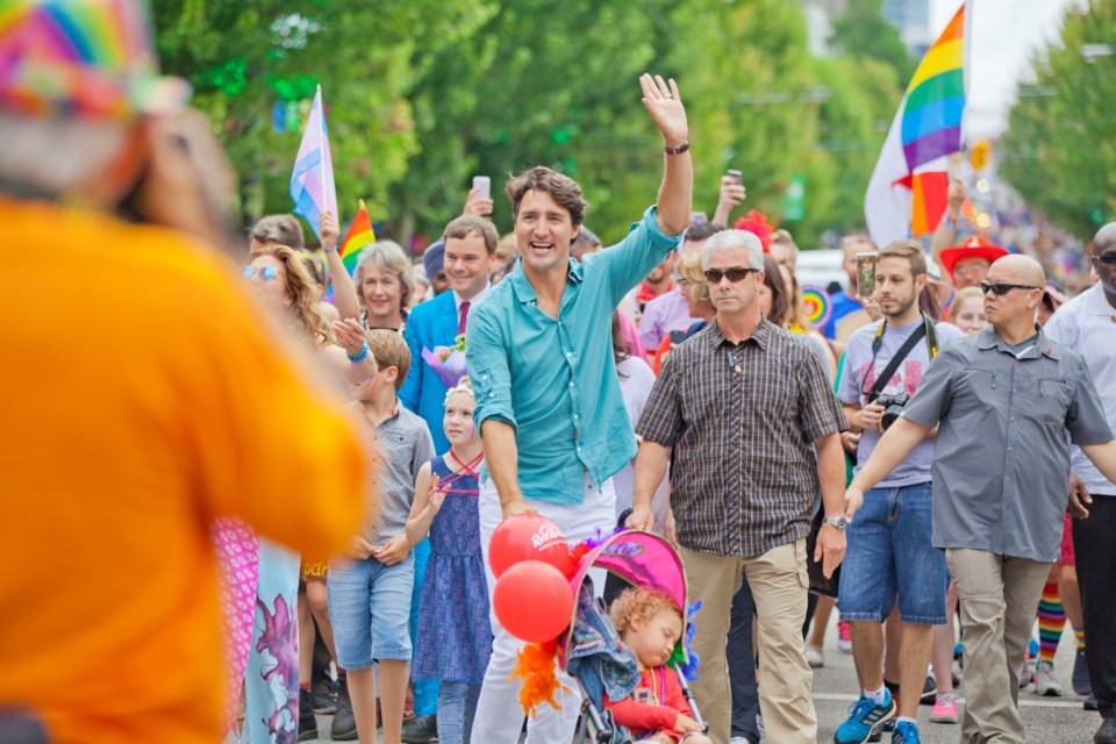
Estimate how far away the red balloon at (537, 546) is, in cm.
1046.9
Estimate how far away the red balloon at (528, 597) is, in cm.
1012.5
